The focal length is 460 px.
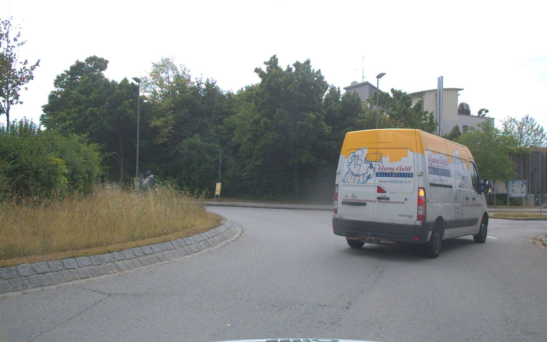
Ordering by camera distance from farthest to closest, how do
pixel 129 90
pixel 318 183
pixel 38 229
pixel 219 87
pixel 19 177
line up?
pixel 219 87 → pixel 129 90 → pixel 318 183 → pixel 19 177 → pixel 38 229

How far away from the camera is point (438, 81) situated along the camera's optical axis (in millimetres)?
52119

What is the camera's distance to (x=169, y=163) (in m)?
35.8

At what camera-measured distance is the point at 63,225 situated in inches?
321

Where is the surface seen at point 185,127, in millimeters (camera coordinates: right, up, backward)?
(-7128, 2976, -35364)

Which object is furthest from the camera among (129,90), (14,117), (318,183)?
(129,90)

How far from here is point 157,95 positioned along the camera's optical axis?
40.7 meters

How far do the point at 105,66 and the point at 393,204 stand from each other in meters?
46.2

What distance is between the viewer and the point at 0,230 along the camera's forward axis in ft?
23.1

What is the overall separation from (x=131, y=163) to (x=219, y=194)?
1144cm

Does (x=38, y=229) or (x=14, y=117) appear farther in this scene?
(x=14, y=117)

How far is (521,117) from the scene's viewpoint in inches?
2361

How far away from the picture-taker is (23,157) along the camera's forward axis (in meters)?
10.4

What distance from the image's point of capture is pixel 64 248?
6.92 m

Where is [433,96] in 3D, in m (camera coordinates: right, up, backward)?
(17.73, 7.81, -52.31)

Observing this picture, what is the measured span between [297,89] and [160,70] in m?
13.1

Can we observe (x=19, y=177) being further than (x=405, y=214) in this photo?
Yes

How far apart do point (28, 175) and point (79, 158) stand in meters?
2.12

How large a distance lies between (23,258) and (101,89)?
105 ft

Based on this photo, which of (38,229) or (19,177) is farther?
(19,177)

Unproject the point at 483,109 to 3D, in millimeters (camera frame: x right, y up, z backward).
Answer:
(25671, 7010, -57404)

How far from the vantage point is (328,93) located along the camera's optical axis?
111 ft

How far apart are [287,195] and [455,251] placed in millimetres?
21906
